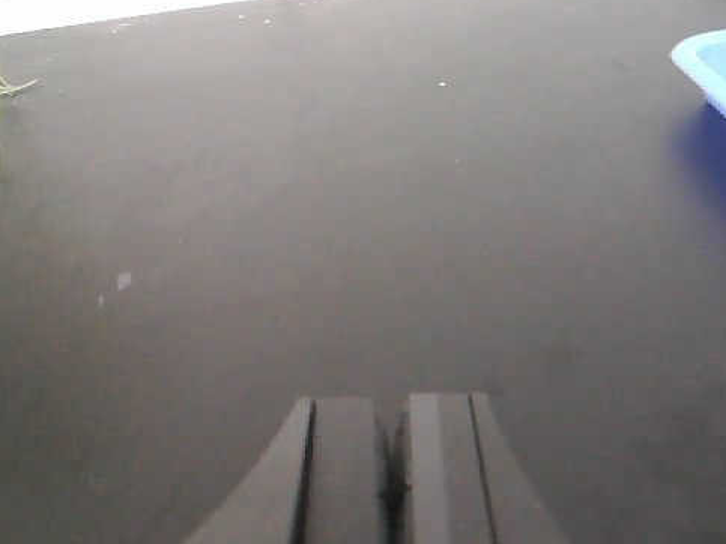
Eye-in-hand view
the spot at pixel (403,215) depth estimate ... 16.0 in
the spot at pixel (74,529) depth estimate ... 10.8 in
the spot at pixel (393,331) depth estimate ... 13.1 in
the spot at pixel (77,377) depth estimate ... 13.4 in
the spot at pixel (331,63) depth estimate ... 24.0 in
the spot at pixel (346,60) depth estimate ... 24.1 in
